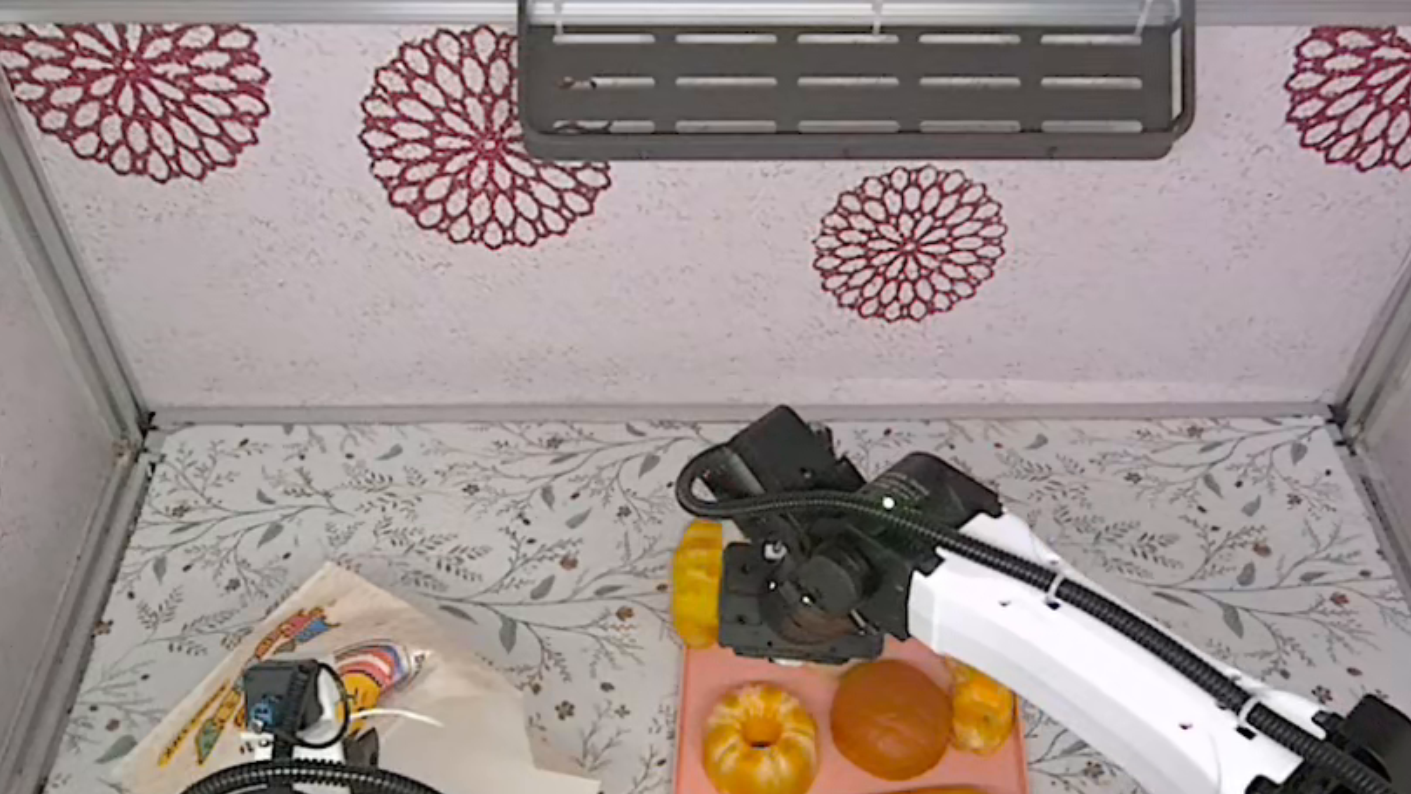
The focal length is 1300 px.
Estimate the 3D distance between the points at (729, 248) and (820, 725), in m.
0.429
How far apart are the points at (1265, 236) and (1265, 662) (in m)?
0.376
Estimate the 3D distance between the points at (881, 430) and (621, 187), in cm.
33.7
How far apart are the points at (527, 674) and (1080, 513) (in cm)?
51.4
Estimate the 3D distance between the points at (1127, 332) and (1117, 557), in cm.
23.2
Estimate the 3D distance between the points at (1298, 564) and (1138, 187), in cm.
35.5
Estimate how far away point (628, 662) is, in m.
1.066
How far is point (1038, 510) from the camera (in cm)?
117.7
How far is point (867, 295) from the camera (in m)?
1.199
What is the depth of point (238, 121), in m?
1.042
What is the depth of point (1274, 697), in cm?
53.2
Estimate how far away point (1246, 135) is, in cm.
106.4
